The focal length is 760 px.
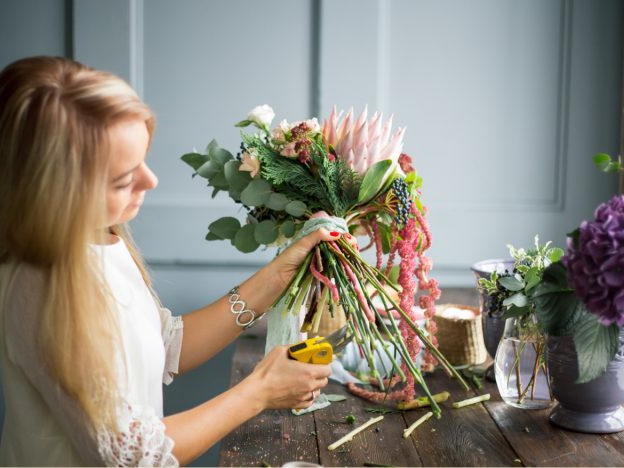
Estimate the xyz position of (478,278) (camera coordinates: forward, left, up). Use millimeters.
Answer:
(1550, -340, -91)

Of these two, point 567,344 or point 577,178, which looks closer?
point 567,344

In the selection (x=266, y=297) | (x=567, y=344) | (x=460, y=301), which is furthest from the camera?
(x=460, y=301)

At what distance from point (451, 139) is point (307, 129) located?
47.1 inches

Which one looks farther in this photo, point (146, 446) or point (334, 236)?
point (334, 236)

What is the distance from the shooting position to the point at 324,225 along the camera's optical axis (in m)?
1.34

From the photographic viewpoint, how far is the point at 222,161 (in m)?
1.45

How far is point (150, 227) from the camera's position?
96.6 inches

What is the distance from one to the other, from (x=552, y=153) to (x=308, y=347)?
1509mm

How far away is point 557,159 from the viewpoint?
8.07ft

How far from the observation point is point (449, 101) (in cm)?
243

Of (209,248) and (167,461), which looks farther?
(209,248)

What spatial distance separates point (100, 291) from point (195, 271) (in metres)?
1.44

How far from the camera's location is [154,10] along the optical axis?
94.3 inches

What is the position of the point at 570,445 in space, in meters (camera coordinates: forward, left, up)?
(1.22, -0.41, -0.34)

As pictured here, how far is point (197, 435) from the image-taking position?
1123mm

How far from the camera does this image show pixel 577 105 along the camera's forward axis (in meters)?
2.43

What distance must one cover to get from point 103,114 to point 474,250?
171 cm

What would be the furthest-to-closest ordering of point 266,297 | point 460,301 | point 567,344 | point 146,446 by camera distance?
point 460,301, point 266,297, point 567,344, point 146,446

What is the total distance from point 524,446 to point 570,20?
1614 mm

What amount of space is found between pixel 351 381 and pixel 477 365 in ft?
0.98

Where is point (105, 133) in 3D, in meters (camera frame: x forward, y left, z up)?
(1.01, 0.28, 0.13)

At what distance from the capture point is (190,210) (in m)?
2.45
